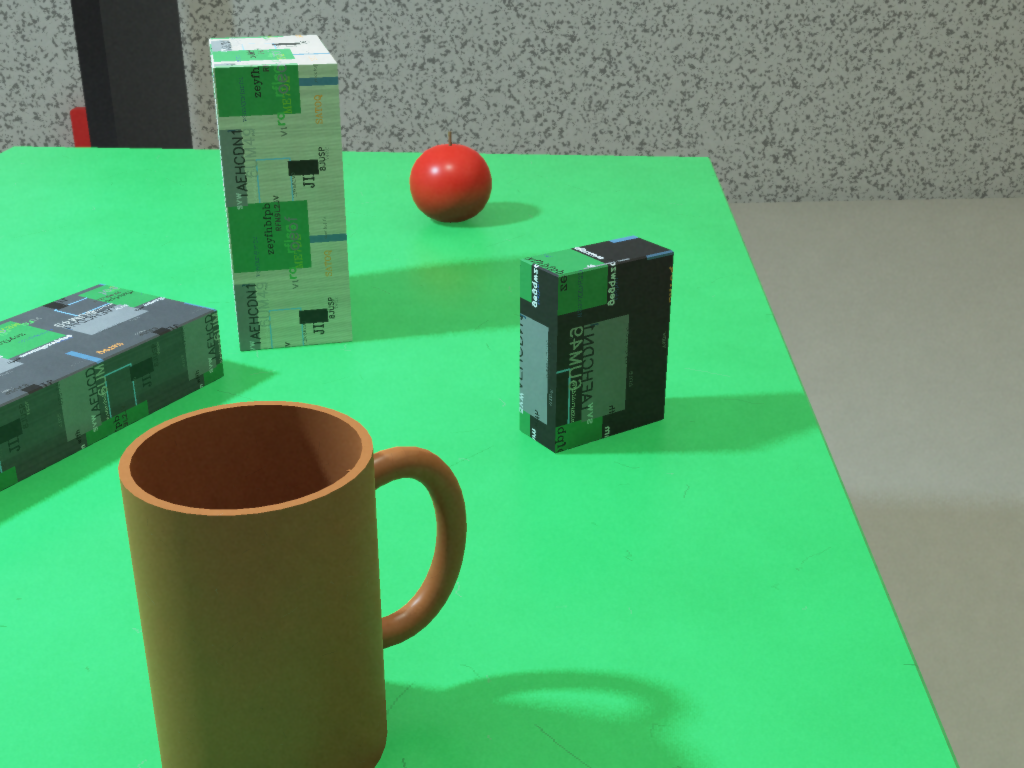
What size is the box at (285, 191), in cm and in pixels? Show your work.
True span ≈ 17.7 cm
Endpoints: (271, 36), (299, 345)
Span in pixels = √((299 - 271)² + (345 - 36)²) = 310 px
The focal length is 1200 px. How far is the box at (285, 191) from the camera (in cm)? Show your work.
Distance = focal length · true span / span in pixels = 1200 · 17.7 / 310 = 68.5 cm
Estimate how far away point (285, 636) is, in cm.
32.1
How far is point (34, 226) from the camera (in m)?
0.888
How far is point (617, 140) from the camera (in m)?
3.327
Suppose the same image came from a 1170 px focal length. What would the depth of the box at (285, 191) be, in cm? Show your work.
Distance = focal length · true span / span in pixels = 1170 · 17.7 / 310 = 66.8 cm
